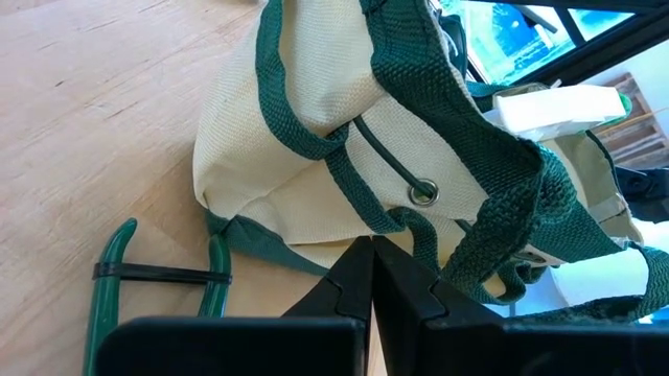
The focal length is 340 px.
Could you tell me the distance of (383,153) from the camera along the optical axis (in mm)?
105

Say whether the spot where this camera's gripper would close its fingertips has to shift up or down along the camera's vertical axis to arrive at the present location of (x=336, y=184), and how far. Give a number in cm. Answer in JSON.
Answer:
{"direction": "up", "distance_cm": 2.2}

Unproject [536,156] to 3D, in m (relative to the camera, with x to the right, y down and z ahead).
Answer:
(0.048, -0.009, 0.081)

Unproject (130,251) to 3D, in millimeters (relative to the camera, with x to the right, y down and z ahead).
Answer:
(-93, 27, 150)

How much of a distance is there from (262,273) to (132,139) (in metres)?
0.10

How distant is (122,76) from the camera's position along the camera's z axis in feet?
0.58

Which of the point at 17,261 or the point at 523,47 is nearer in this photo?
the point at 17,261

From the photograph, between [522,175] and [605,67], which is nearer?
[522,175]

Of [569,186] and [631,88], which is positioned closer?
[569,186]

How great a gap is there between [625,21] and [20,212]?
566 mm

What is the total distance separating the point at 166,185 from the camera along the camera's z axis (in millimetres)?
171

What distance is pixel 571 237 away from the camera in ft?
0.38

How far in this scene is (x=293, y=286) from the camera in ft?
0.66

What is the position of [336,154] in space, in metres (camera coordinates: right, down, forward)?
(-0.001, -0.012, 0.110)

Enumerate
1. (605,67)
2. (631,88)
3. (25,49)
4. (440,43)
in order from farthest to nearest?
(631,88) > (605,67) > (25,49) > (440,43)

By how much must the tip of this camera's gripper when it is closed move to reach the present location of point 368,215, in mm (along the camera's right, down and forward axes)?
(1, -10, 11)

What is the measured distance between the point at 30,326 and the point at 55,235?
0.03 metres

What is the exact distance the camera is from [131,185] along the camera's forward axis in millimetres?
160

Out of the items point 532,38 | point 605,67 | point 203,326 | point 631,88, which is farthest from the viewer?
point 631,88

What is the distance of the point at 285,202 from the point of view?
0.444ft

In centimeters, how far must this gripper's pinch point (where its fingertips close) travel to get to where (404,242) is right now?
2.2

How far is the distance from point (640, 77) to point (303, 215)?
136.09 inches

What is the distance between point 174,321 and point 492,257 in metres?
0.08

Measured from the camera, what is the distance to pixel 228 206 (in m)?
0.15

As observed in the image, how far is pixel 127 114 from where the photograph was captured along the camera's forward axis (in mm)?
171

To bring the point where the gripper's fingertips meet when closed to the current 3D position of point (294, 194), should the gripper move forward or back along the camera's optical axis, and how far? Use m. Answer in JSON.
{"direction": "forward", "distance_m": 0.021}

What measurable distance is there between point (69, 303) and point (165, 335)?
0.13 m
